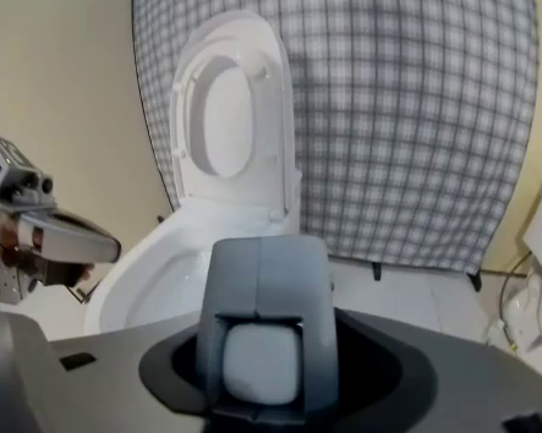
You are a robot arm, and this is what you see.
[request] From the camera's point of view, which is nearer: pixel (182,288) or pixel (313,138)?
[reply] Pixel (182,288).
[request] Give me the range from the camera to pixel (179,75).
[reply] 16.7 inches.
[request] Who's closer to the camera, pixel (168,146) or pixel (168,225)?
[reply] Pixel (168,225).
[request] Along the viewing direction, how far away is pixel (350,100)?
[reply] 20.0 inches.
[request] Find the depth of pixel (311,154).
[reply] 25.9 inches.
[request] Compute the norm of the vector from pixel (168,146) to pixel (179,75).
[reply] 27.3 inches.
